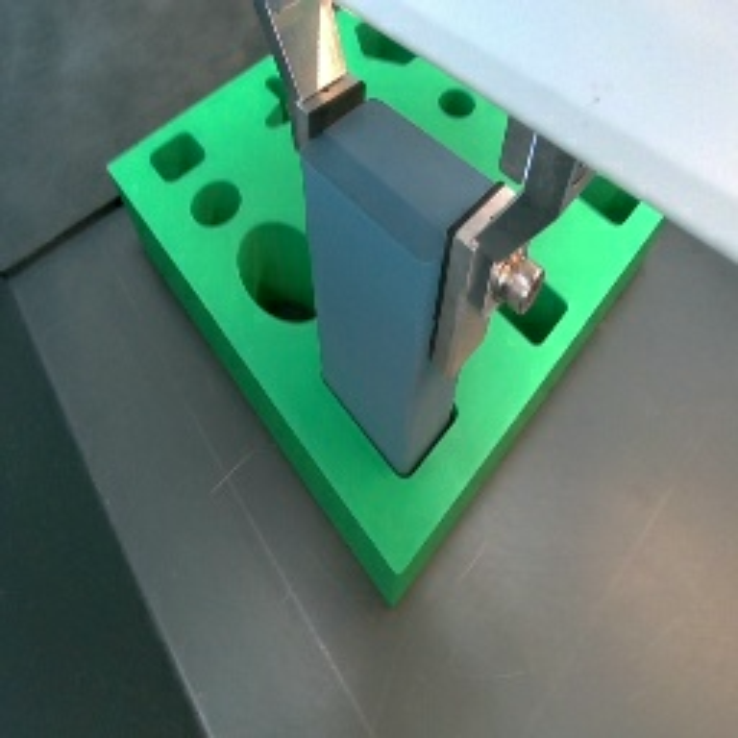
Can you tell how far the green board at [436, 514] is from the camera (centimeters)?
Looking through the camera, the green board at [436, 514] is about 17.2 cm away.
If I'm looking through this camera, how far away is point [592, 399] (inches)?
The z-distance from the camera to point [592, 399] is 9.7 in.
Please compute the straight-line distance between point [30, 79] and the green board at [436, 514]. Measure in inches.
Point [30, 79] and the green board at [436, 514] are 12.5 in apart.
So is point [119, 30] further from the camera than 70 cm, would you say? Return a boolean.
false
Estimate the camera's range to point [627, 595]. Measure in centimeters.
Measured from the camera, point [627, 595] is 20.6 cm away.
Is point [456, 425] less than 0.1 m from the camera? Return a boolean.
false
